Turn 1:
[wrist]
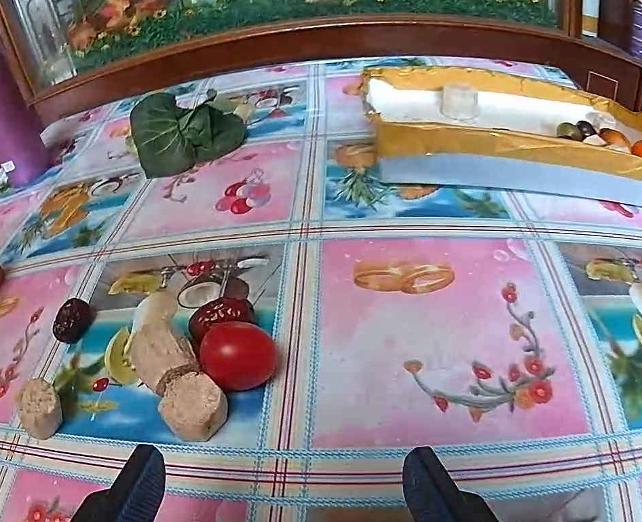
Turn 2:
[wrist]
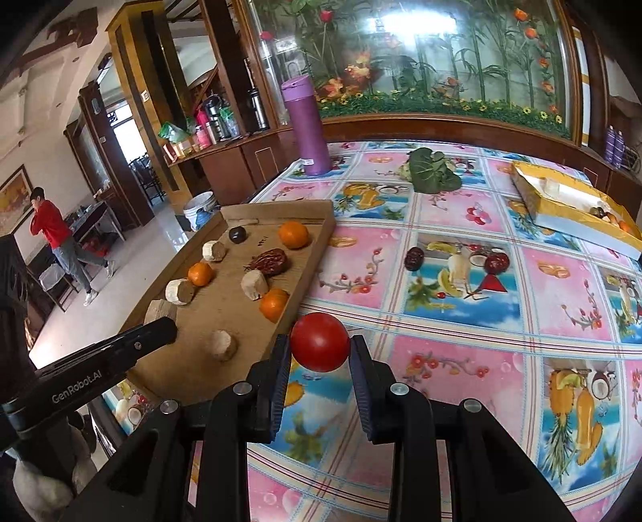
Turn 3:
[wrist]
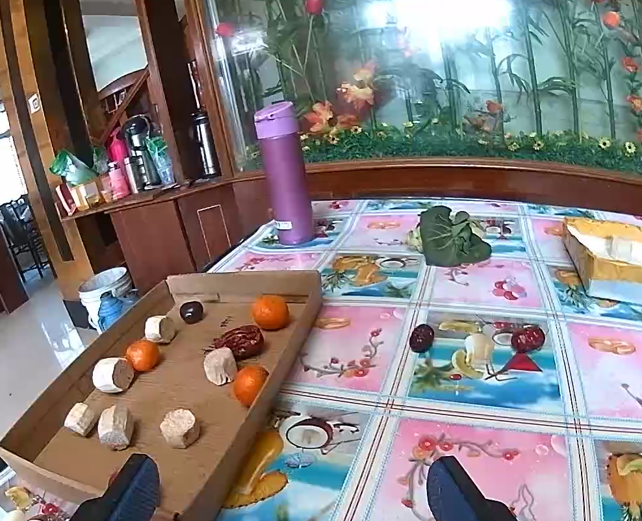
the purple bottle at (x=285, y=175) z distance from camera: 599 millimetres
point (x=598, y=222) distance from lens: 496 millimetres
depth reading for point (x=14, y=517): 185 millimetres
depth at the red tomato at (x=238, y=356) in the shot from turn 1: 162 millimetres
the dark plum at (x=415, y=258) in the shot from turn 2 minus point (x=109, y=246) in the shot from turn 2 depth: -2550 millimetres
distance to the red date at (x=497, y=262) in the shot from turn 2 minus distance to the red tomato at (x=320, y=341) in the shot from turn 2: 97 millimetres
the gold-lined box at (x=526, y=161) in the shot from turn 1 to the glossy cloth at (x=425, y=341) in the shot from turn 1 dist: 158 millimetres
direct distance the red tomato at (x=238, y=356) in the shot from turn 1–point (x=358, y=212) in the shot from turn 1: 139 millimetres
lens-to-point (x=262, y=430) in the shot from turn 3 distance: 268 millimetres
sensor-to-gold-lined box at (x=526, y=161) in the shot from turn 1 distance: 256 millimetres
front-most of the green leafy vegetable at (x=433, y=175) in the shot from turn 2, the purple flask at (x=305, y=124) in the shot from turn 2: The green leafy vegetable
